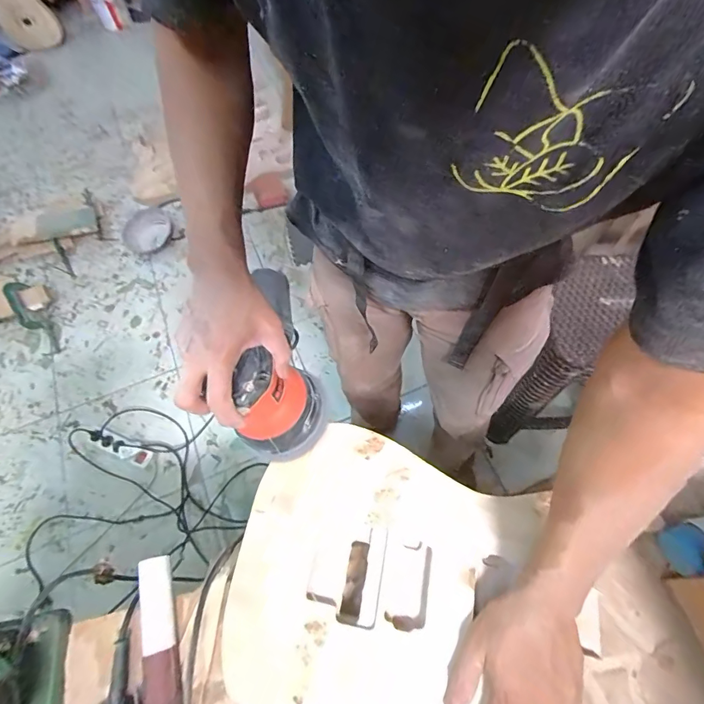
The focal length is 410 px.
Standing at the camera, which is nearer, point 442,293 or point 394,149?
point 394,149

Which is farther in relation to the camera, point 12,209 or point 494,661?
point 12,209

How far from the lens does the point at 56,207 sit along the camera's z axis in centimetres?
161.0

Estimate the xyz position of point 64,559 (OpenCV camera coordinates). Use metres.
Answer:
(-0.770, 0.556, 1.090)

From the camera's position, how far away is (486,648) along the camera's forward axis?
1.218 ft

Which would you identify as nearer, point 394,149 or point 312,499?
point 394,149

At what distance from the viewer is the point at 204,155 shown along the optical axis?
37.5 centimetres

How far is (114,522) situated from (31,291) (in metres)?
0.798

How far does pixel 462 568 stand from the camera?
1.402 feet

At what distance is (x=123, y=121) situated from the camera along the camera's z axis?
1901mm

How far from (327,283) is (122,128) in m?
1.858

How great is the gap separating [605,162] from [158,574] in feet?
1.787

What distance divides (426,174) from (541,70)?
9.3 centimetres

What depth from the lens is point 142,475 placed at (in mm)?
1178

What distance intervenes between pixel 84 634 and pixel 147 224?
146.4 centimetres

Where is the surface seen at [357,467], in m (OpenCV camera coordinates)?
(0.006, 0.135, 0.475)

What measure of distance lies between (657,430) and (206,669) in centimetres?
47.9

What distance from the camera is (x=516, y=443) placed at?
3.761 feet

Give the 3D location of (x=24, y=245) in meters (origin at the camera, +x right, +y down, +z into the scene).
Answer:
(-1.199, -0.390, 1.492)

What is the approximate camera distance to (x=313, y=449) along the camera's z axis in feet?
1.579

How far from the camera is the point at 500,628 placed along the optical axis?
1.219 ft

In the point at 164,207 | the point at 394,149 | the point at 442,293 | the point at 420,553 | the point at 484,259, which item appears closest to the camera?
the point at 394,149

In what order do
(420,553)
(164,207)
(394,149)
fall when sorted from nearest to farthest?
(394,149), (420,553), (164,207)
